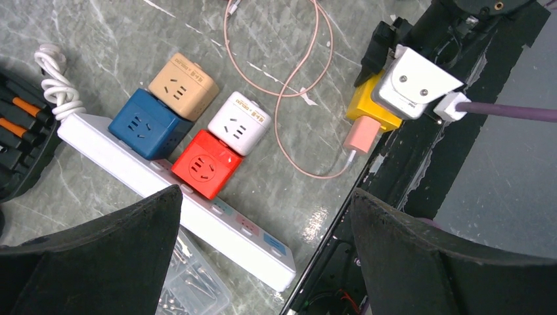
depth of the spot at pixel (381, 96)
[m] around 0.233 m
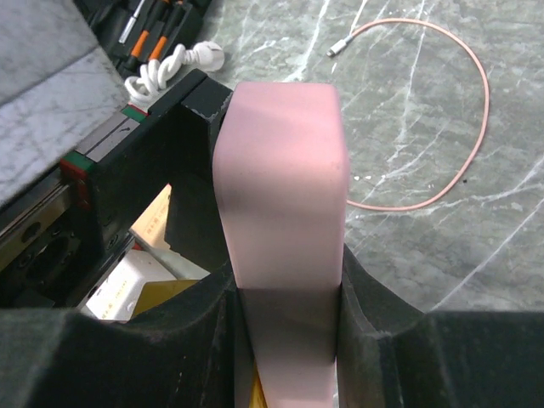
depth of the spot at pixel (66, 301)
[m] around 0.154 m
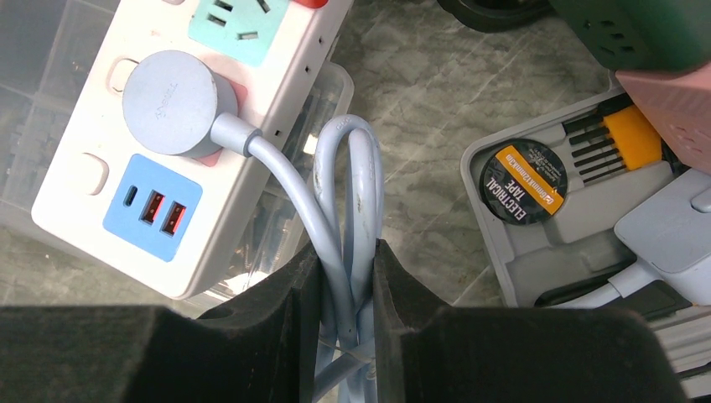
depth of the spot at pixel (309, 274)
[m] around 0.105 m
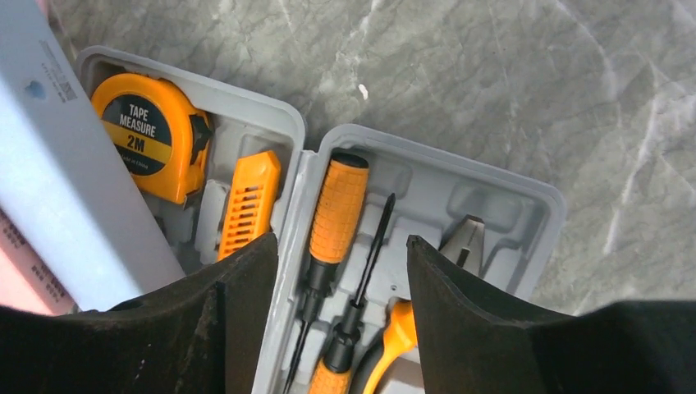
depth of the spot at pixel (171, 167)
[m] around 0.177 m
